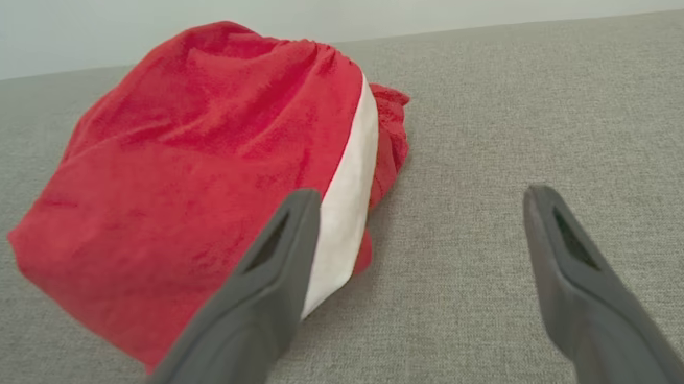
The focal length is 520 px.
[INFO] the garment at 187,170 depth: 8.1 inches.
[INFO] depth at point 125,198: 7.5 inches.
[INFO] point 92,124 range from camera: 8.4 inches.
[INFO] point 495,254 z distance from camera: 8.7 inches.
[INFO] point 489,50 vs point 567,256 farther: Point 489,50.
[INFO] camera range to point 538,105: 11.7 inches.
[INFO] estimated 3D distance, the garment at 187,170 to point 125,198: 0.9 inches.
